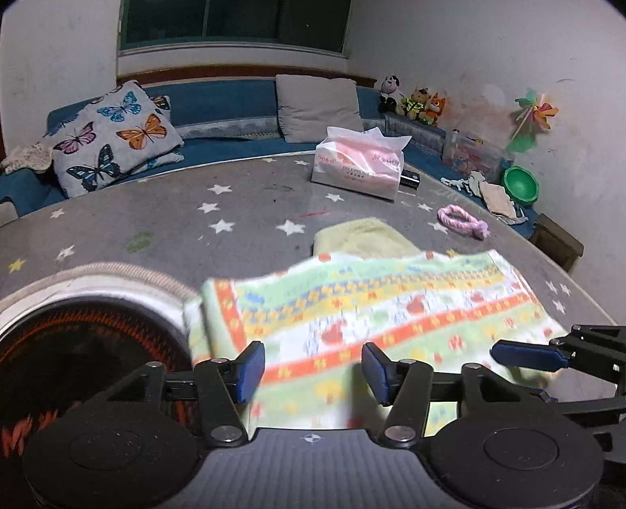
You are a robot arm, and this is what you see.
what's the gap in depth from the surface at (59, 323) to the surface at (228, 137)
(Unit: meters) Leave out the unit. 1.44
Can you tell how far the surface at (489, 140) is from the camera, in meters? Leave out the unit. 1.64
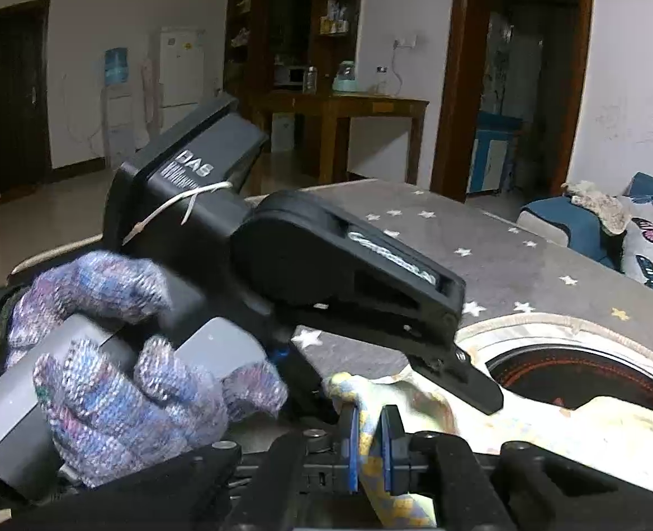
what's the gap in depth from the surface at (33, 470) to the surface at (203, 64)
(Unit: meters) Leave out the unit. 3.88
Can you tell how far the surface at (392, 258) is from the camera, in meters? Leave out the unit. 0.15
